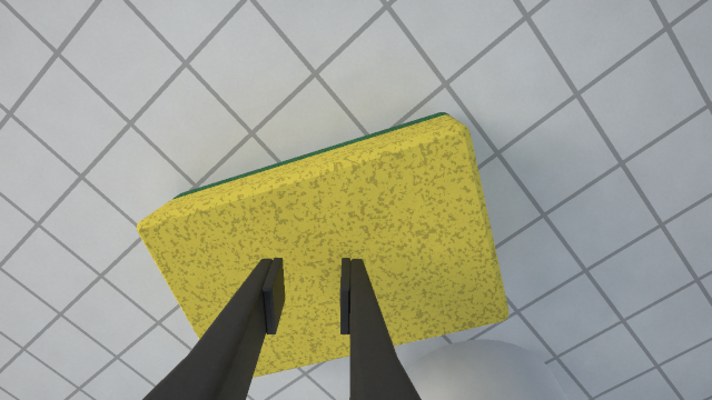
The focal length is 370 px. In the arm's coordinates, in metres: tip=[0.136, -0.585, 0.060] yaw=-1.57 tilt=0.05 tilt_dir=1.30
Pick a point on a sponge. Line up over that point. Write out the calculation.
Sponge: at (330, 216)
Spot straight below the gripper: (318, 258)
Gap right in the image ≈ 0.004 m
Gap up in the image ≈ 0.014 m
Image right, in the arm's axes = (cos(yaw), sin(yaw)) = (cos(-1.57), sin(-1.57)) = (0.001, -1.000)
Image up, in the arm's axes = (-sin(yaw), cos(yaw)) = (1.000, 0.001)
Move = gap right · image right + gap up · image up = 0.004 · (0.001, -1.000) + 0.014 · (1.000, 0.001) = (0.014, -0.004) m
Target = tip + move = (0.136, -0.585) + (0.014, -0.004) = (0.150, -0.589) m
Length of the move = √(0.014² + (-0.004)²) = 0.015 m
Lined up before the move (within 0.02 m)? 0.015 < 0.02, so yes
